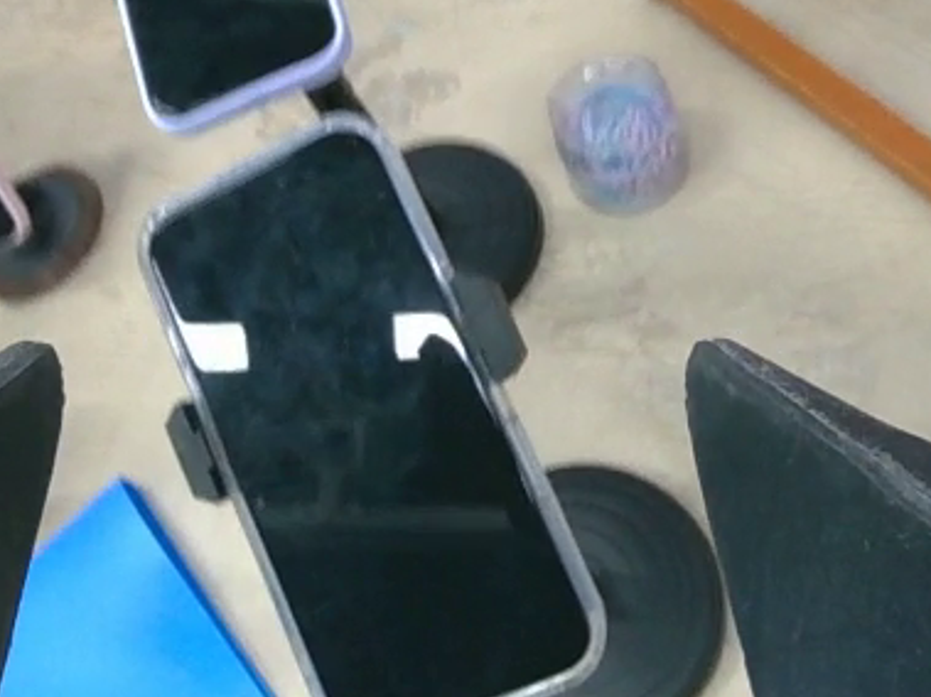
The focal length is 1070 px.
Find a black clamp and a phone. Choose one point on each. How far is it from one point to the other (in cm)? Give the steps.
Black clamp: pixel (490, 327), depth ≈ 26.0 cm
Phone: pixel (438, 604), depth ≈ 25.9 cm
Gap across the image ≈ 6.9 cm
Depth gap = 26.0 − 25.9 = 0.1 cm
Total distance = √(gap across the image² + depth gap²) = √(6.9² + 0.1²) = 6.9 cm
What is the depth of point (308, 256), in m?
0.274
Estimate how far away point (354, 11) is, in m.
0.652
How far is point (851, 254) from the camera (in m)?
0.464
